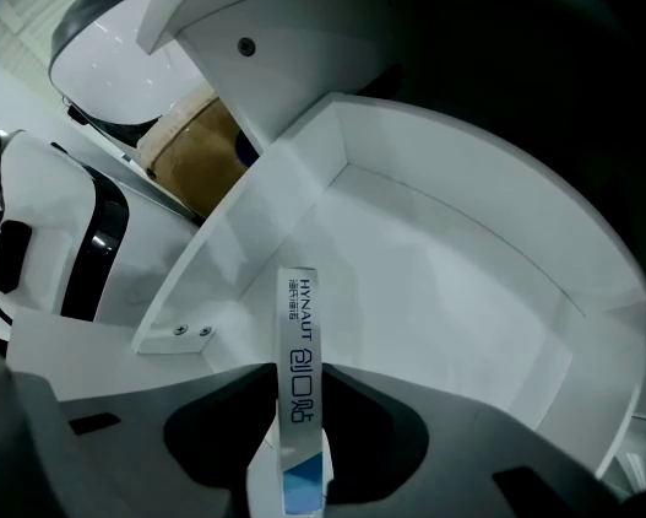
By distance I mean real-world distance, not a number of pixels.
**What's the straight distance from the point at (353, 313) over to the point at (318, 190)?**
Straight line: 13.3 cm.

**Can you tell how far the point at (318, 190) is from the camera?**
19.9 cm.

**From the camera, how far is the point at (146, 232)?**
39.4 cm or so.

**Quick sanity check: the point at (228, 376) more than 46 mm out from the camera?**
yes

